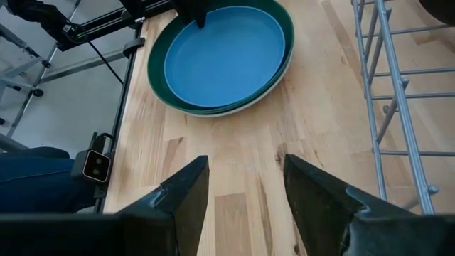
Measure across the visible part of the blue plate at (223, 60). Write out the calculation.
Real span: about 21.0 cm
Opposite edges: (170, 88), (278, 25)
Span in pixels = sqrt((278 - 170)^2 + (88 - 25)^2) = 125 px
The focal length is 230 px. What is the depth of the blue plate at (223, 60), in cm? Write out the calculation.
Depth = focal length * real span / span in pixels = 230 * 21.0 / 125 = 38.6 cm
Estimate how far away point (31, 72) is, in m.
2.220
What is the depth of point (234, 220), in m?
0.285
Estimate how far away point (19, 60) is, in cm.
225.3
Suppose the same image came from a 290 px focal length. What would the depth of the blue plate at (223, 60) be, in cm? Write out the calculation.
Depth = focal length * real span / span in pixels = 290 * 21.0 / 125 = 48.7 cm
